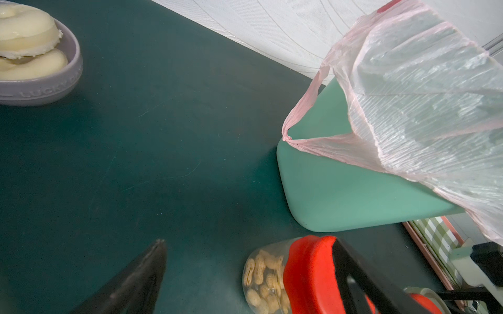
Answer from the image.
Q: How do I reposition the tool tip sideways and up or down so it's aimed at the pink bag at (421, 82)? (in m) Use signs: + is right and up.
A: (0.129, 0.072)
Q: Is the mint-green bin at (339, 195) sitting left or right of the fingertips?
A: right
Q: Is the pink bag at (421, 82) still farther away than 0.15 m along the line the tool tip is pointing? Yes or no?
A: No.
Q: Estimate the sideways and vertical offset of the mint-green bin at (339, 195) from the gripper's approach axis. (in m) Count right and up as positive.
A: (0.113, -0.057)
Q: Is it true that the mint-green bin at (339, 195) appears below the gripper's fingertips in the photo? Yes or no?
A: No.
